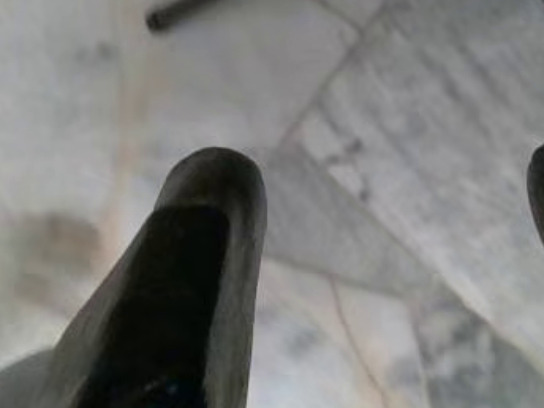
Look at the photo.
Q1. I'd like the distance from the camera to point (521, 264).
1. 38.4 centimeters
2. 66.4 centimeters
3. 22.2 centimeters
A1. 2.

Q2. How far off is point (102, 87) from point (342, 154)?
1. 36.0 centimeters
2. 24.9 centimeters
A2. 2.

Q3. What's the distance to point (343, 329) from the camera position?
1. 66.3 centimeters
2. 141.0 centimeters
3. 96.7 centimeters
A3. 1.

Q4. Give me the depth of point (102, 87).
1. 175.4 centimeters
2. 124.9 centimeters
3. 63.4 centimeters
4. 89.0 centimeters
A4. 3.

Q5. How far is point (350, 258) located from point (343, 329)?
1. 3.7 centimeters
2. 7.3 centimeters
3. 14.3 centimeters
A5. 2.

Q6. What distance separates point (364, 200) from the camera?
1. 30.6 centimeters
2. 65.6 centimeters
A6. 2.

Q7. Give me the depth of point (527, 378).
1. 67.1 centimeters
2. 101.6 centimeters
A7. 1.

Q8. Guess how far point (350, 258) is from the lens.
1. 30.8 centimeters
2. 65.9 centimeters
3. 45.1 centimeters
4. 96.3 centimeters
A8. 2.

